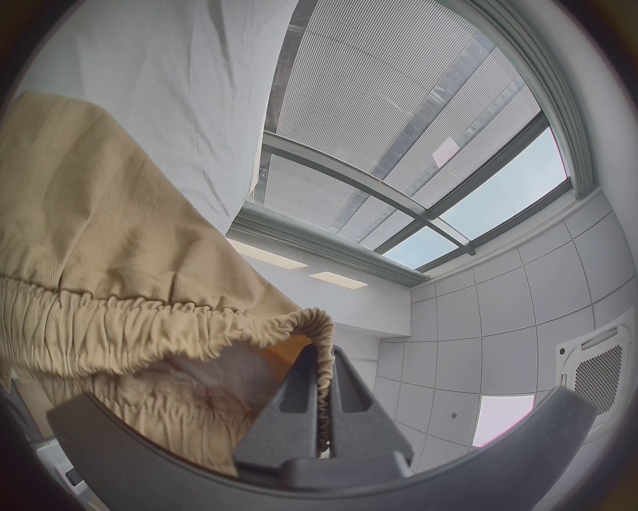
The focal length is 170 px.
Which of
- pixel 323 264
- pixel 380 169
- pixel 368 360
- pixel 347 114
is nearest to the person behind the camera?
pixel 347 114

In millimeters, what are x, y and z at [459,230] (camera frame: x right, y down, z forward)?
(1636, -294, 1643)

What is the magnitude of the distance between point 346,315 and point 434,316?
4.059 ft

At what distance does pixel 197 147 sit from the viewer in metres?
0.454

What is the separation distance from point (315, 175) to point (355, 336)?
2.449 meters

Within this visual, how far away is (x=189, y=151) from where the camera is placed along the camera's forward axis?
427mm

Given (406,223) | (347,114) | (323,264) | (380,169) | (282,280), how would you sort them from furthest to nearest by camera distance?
(323,264), (282,280), (406,223), (380,169), (347,114)

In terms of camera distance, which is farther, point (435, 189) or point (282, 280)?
point (282, 280)

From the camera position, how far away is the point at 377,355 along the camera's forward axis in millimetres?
2628

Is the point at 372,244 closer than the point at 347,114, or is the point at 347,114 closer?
the point at 347,114

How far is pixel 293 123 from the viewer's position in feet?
3.518

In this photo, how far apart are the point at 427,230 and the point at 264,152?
5.949ft

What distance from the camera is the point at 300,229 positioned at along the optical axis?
1829mm

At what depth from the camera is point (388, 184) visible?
1.404 m

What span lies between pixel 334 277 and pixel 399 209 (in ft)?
3.957

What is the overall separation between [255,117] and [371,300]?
2.343 metres

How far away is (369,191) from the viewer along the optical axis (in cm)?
134.3

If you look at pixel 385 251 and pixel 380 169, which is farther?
pixel 385 251

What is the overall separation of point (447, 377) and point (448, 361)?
19.2 centimetres

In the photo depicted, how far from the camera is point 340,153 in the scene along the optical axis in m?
1.250

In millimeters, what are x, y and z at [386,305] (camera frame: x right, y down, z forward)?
(990, 720, 2363)

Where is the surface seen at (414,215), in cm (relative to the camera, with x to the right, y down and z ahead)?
(88.7, -37.2, 144.3)

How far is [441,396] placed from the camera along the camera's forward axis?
1369 mm
